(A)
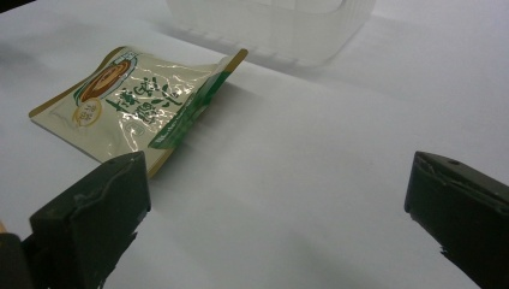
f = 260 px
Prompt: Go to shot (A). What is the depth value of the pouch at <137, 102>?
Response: The depth is 8.8 inches.

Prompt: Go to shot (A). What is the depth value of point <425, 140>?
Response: Depth: 7.1 inches.

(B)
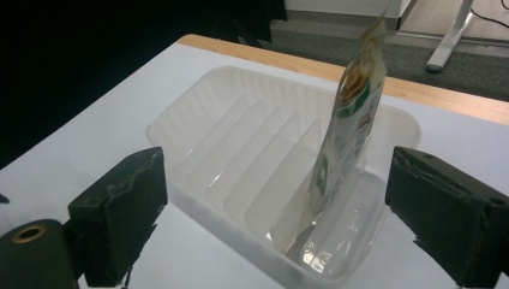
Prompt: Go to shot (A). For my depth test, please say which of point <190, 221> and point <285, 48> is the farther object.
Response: Point <285, 48>, it's more distant.

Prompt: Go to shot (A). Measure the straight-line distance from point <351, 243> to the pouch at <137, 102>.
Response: That's roughly 7.7 inches.

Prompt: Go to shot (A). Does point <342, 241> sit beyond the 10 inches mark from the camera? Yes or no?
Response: no

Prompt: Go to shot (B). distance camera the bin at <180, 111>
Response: That's 11.8 inches.

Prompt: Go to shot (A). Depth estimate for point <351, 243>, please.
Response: About 5.6 inches.

